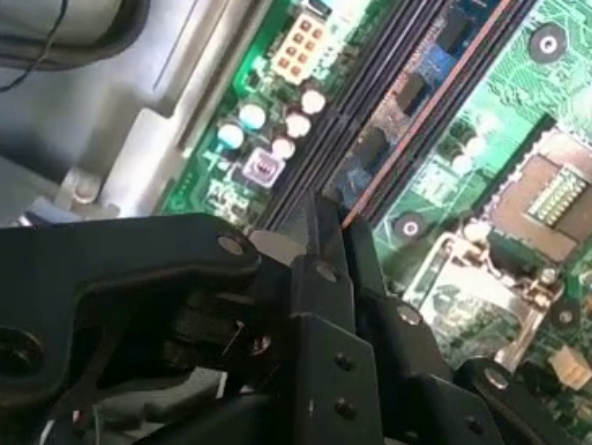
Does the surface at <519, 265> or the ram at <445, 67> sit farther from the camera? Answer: The surface at <519, 265>
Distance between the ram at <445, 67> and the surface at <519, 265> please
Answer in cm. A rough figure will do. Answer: 11 centimeters
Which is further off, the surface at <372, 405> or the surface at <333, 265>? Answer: The surface at <333, 265>
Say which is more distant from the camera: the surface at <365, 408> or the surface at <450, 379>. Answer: The surface at <450, 379>
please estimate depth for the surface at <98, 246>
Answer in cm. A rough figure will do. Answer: 9 centimeters
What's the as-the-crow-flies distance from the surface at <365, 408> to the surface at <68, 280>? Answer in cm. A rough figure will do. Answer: 4 centimeters
